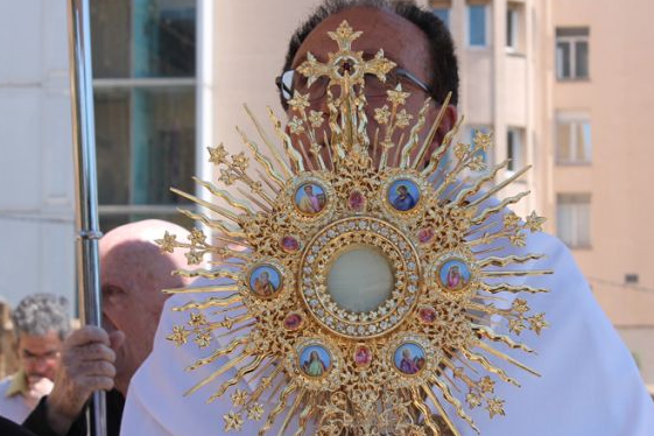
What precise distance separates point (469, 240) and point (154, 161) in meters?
15.4

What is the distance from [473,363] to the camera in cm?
221

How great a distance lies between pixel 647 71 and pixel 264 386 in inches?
1037

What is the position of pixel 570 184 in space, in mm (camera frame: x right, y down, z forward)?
(4707, -642, 27714)

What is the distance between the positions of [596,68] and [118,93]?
1276 centimetres

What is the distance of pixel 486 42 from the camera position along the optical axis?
20021 mm

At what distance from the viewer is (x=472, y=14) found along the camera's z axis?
20.1 metres

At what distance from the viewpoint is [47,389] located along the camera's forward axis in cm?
516

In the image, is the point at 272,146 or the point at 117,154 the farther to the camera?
the point at 117,154

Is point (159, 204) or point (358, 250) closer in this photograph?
point (358, 250)

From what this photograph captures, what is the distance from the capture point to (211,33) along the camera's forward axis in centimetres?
1799

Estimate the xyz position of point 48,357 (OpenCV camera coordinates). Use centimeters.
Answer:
(-103, 51, 532)

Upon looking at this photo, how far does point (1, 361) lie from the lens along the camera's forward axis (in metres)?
13.9

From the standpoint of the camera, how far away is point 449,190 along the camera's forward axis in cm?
224

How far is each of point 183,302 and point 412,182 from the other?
579mm

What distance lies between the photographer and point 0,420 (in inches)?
109

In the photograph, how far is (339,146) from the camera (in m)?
2.11

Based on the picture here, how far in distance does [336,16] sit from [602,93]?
84.3ft

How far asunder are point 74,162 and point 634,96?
25406 millimetres

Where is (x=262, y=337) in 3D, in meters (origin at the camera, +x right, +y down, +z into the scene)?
(-0.09, 0.17, 2.08)
